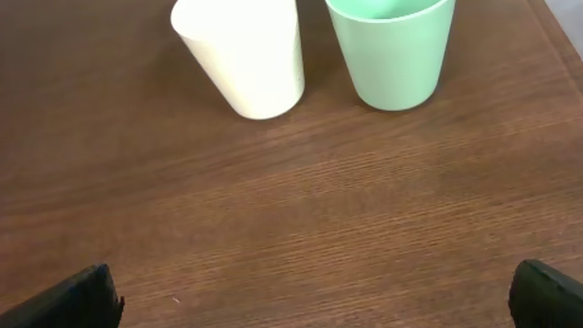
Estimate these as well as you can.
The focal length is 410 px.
### Tell me: right or left, which direction moves the gripper away from the white cup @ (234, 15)? Answer in JSON.
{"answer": "right"}

### Is it true that advancing the gripper 0.44 metres would make its fingertips overshoot the white cup? Answer in JSON.
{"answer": true}

### Should the gripper move up or down in the image if it needs to get away from the white cup? Answer in JSON.
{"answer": "down"}

